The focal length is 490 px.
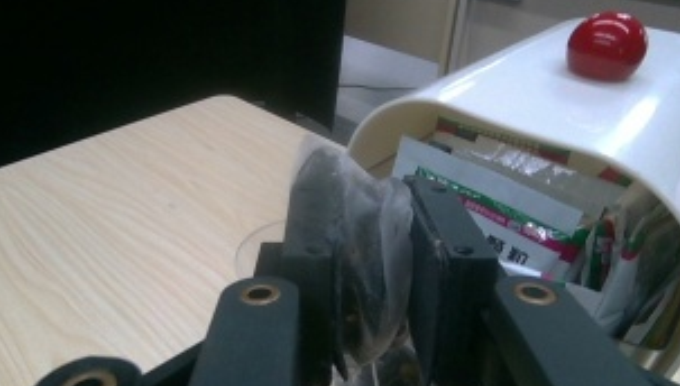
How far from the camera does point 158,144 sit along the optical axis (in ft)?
1.806

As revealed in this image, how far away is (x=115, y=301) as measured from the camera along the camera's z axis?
0.358m

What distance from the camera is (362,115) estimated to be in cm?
203.7

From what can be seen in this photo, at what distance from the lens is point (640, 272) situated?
155mm

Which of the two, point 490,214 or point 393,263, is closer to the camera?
point 393,263

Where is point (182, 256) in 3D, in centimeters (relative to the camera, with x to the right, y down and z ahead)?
(-13.0, 5.3, 40.0)

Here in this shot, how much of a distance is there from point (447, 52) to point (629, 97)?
1.547 metres

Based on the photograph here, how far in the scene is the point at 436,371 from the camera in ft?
0.271

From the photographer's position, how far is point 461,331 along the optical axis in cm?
8.0

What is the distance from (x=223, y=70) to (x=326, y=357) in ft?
4.114

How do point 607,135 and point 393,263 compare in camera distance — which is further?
point 607,135

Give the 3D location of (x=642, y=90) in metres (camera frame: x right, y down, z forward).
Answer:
(0.108, -0.036, 0.176)

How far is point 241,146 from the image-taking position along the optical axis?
55.5 cm

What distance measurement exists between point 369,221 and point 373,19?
1808mm

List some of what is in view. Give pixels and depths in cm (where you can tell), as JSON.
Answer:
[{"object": "small clear packet", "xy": [364, 221]}, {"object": "red knob", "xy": [607, 43], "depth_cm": 17.6}]

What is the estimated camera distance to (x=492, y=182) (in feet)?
0.587

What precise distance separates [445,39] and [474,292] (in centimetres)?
166.1

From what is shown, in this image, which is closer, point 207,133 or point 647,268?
point 647,268
